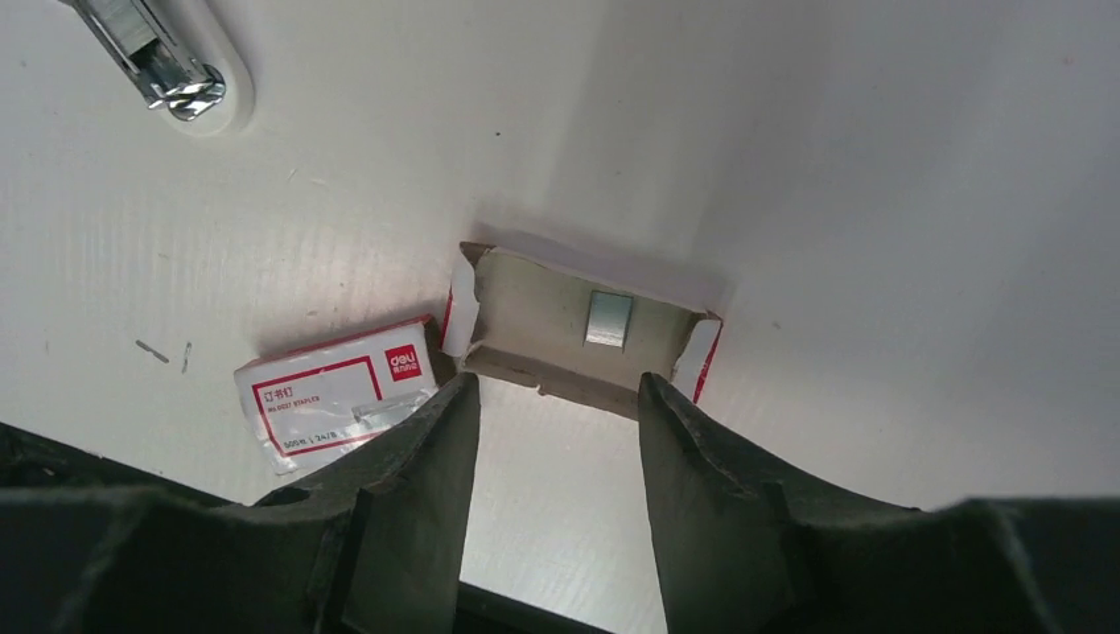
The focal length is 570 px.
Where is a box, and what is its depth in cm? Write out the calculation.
Position in the image: (519, 297)
Opposite edges: (451, 290), (708, 366)
Size in the image = sqrt((708 - 451)^2 + (366 - 290)^2) = 268 px
Real size ≈ 8.0 cm
Distance = focal length * real size / size in the image = 570 * 8.0 / 268 = 17.0 cm
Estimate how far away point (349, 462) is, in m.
0.088
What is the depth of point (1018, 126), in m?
0.145
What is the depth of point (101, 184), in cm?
17.6
